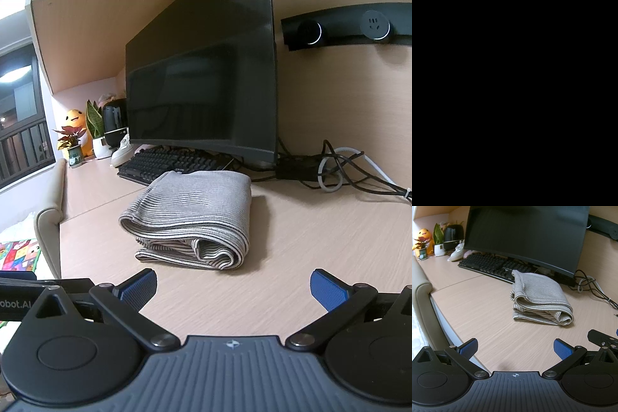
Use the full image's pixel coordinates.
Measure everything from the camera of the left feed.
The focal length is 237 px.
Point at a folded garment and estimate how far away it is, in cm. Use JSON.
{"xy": [195, 216], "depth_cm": 27.5}
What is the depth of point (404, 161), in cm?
34.5
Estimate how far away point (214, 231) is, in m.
0.255
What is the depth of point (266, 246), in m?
0.306
